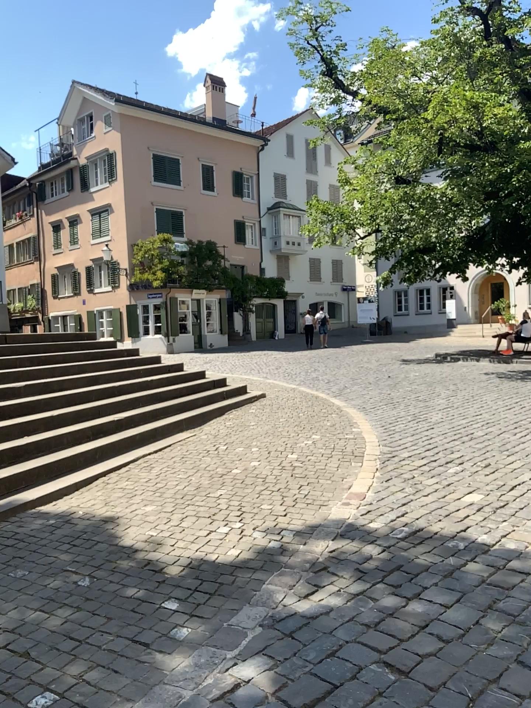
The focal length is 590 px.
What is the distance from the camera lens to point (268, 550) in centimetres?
381

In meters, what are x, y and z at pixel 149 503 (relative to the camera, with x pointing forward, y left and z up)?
(4.68, 0.93, -1.20)

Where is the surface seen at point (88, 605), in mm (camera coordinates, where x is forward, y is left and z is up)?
(3117, 938, -1337)

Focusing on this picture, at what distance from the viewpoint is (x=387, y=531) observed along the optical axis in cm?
405

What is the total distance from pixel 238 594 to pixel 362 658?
86cm

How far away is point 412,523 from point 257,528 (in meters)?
1.10

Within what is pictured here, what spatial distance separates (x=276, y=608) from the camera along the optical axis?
10.0 feet

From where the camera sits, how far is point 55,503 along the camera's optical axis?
15.4 feet

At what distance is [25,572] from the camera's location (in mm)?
3508

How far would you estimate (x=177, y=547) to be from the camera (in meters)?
3.87

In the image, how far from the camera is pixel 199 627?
9.48ft

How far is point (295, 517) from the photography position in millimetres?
4383

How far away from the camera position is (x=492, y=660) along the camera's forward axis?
2.52 metres

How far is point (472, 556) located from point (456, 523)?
0.60m

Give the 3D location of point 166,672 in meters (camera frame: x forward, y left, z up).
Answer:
(2.55, 0.43, -1.38)
